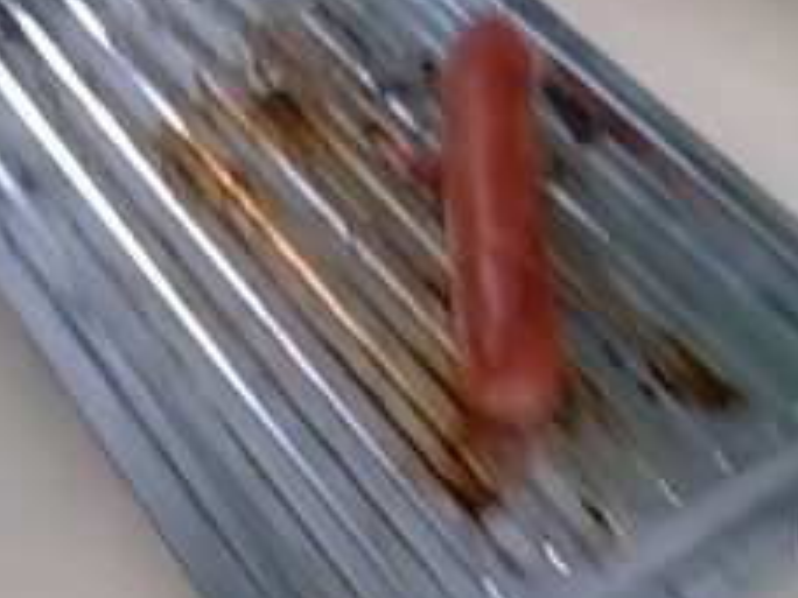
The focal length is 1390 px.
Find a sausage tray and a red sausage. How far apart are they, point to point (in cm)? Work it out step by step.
Sausage tray: pixel (155, 64), depth: about 30.3 cm
Red sausage: pixel (491, 152), depth: about 26.6 cm
Offset in the image plane: about 7.3 cm
Depth offset = 30.3 - 26.6 = 3.7 cm
Distance = sqrt(offset in the image plane^2 + depth offset^2) = sqrt(7.3^2 + 3.7^2) = 8.2 cm
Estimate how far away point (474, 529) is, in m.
0.230
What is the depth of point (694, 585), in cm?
22.4
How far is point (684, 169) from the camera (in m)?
0.283
